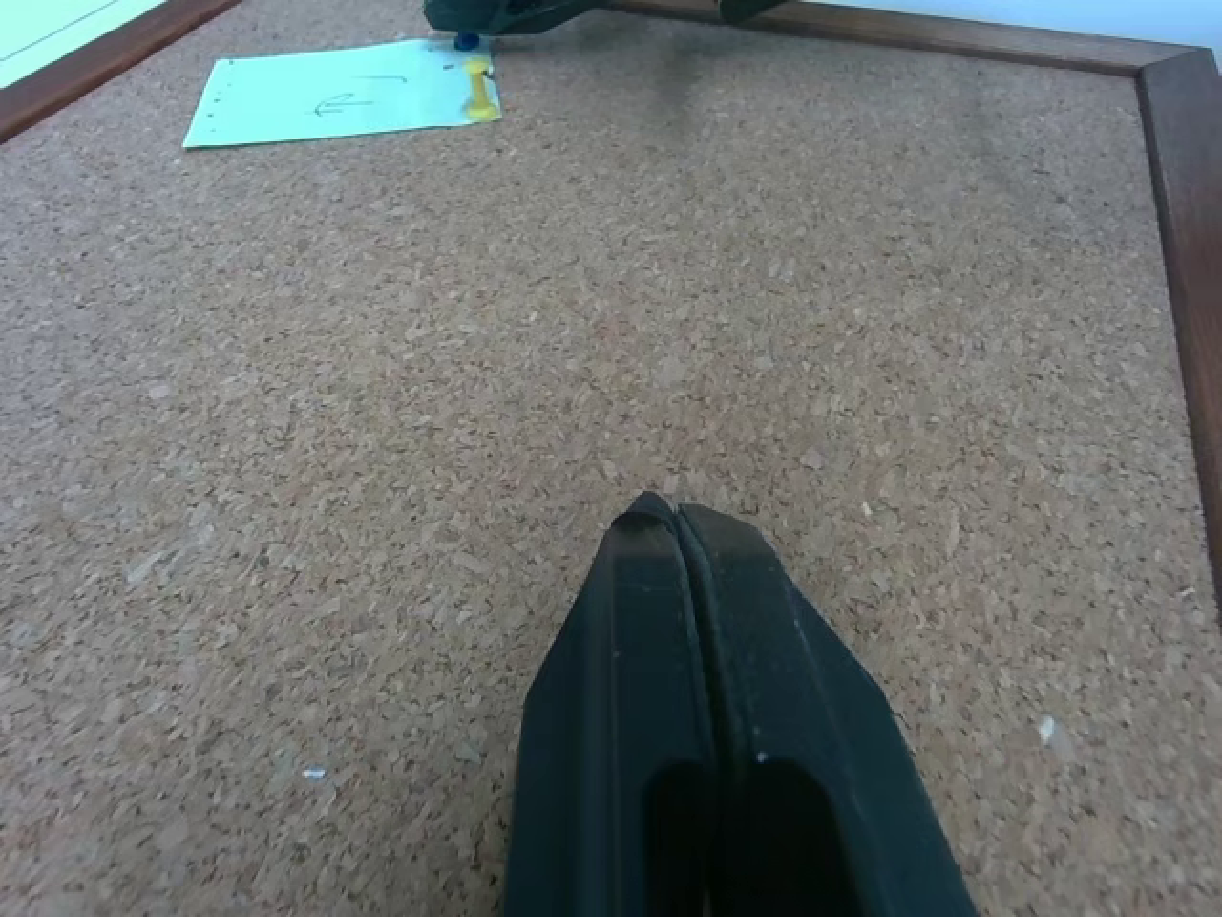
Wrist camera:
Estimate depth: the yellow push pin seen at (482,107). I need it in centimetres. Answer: approximately 18.9 cm
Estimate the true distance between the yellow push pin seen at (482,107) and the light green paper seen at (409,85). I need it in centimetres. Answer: approximately 2.5 cm
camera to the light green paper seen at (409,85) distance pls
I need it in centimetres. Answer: approximately 19.8 cm
